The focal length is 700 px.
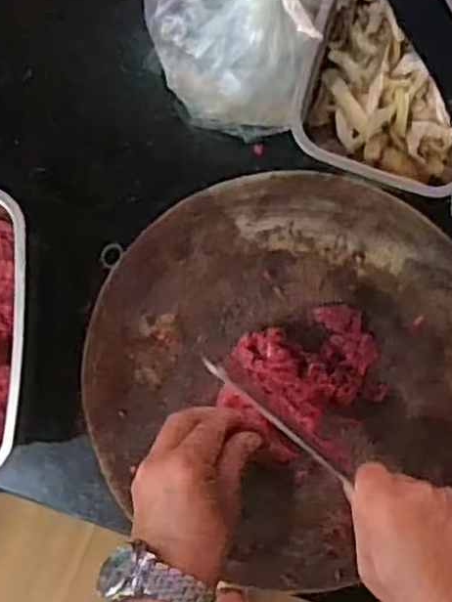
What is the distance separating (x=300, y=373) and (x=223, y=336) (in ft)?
0.23

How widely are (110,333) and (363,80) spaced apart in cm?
28.9

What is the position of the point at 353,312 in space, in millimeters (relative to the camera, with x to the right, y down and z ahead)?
(104, 9, 565)

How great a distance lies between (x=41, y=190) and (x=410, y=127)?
312 mm

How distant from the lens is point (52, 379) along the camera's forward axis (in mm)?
629

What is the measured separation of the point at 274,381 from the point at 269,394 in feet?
0.04

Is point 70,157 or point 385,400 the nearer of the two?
point 385,400

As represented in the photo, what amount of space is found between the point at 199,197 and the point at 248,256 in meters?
0.06

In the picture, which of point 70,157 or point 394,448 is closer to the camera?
point 394,448

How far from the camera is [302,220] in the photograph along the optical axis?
57.4 centimetres

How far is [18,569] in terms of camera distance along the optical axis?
122.5 centimetres

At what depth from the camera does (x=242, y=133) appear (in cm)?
61.7

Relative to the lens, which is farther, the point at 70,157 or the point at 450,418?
the point at 70,157

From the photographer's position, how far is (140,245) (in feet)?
1.89

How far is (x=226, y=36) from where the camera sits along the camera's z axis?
0.54 metres

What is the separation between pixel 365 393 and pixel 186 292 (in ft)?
0.54

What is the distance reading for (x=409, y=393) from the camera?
21.98 inches

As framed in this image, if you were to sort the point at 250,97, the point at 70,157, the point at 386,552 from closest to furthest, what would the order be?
the point at 386,552, the point at 250,97, the point at 70,157

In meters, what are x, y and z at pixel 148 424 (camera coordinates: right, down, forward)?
(-0.061, 0.100, 0.566)

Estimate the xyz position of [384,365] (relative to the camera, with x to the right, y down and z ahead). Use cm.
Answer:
(13.0, 5.3, 56.1)

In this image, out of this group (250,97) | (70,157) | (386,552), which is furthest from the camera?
(70,157)

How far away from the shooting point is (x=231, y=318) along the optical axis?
1.875 ft

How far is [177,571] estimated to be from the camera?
0.45 meters
